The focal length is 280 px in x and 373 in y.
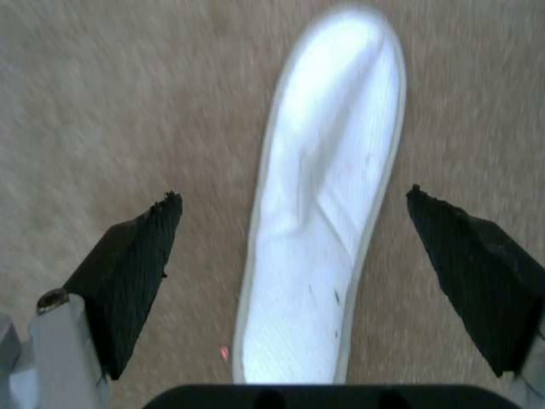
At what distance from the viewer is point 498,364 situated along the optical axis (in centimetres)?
7.8

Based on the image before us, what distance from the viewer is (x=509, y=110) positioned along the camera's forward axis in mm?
252

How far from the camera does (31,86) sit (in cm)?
24.9

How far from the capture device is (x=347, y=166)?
228mm

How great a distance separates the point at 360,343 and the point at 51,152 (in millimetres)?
289

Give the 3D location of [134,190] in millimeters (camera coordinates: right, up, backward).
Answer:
(-122, 10, -241)

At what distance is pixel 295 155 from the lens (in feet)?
0.754

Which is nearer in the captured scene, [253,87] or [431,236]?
[431,236]

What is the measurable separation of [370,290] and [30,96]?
0.326 meters

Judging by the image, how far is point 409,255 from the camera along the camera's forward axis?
0.240m

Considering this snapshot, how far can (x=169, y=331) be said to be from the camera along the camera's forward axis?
0.226 m

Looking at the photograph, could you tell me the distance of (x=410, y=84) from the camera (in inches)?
9.92

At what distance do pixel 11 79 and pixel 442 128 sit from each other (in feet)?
1.291

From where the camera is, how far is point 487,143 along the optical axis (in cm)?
25.1

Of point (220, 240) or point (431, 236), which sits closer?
point (431, 236)

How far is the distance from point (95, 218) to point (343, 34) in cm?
24.3

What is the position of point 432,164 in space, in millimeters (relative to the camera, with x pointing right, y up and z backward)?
(143, 28, -250)

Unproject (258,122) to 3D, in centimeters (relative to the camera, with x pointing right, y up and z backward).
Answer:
(-1.5, 5.7, -25.3)

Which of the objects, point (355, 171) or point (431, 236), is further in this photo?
point (355, 171)

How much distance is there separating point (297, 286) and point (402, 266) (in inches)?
3.86

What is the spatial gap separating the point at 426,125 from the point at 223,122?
18.4 centimetres
